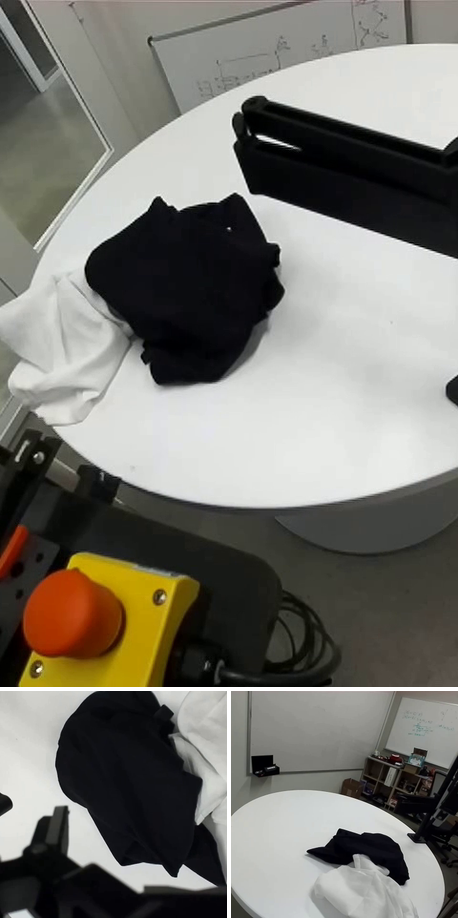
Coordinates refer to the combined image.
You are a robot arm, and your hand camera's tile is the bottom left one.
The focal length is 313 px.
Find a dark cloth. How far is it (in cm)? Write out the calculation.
Location: (128, 777)
Edges: (92, 694), (172, 876)
Size in the image = √((172 - 92)² + (876 - 694)²) = 199 px
True size ≈ 31.2 cm
Distance from the camera = focal length × true size / size in the image = 313 × 31.2 / 199 = 49.1 cm
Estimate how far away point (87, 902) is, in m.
0.086
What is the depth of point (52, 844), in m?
0.119
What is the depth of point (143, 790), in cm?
44.9
